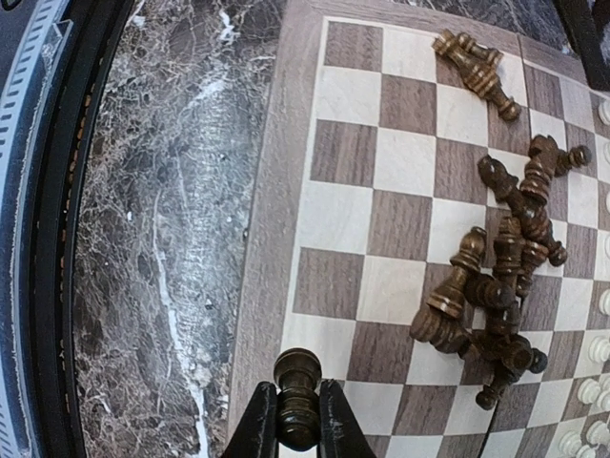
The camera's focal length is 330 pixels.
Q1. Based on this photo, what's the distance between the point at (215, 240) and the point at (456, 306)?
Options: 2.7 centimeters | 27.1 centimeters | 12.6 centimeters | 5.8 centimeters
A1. 12.6 centimeters

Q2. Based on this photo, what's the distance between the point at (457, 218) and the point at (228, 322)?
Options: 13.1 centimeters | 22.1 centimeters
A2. 13.1 centimeters

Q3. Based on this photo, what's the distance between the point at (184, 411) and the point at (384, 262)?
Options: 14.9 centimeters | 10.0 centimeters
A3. 14.9 centimeters

